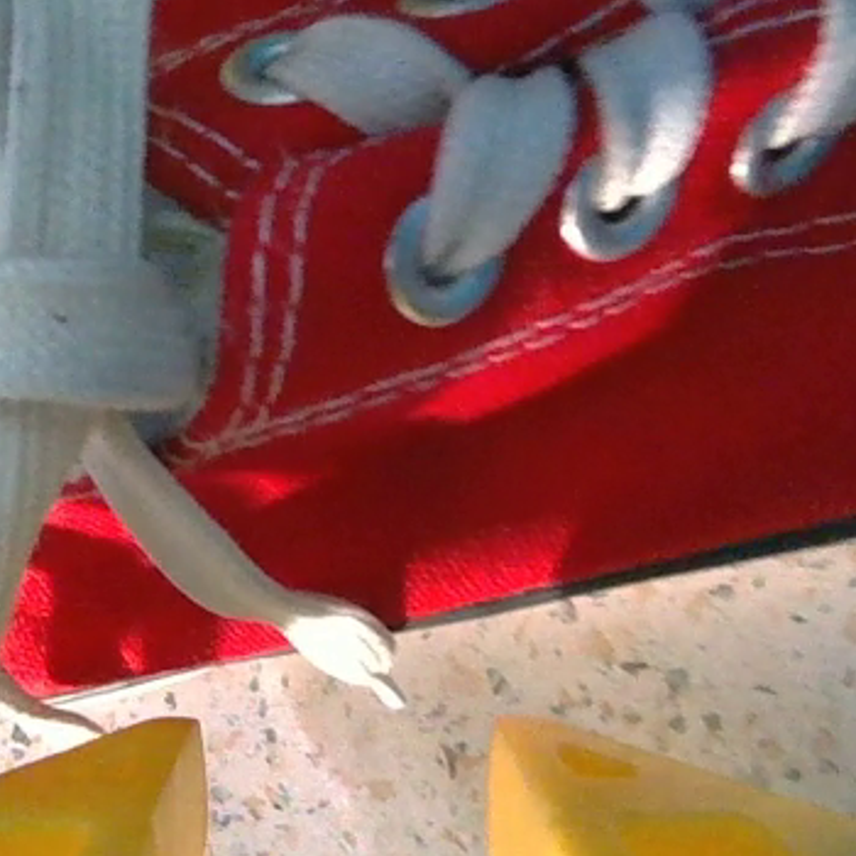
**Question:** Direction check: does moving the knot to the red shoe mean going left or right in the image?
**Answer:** Right

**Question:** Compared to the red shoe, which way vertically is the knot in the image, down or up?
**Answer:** Down

